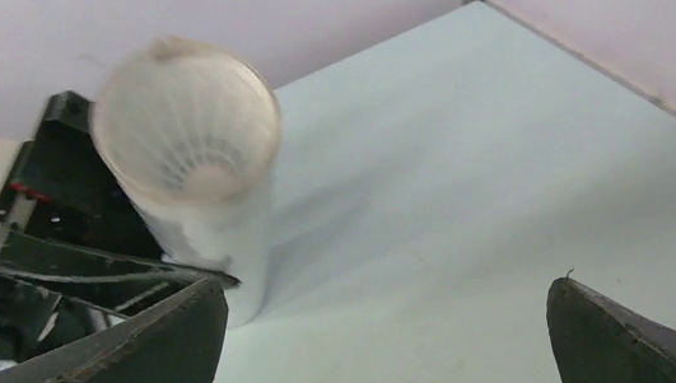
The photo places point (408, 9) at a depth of 925 millimetres.
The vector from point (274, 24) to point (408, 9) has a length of 241 millimetres.
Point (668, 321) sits 490 millimetres from the camera.
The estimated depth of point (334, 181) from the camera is 686 millimetres.
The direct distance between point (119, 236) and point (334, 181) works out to 365 millimetres.
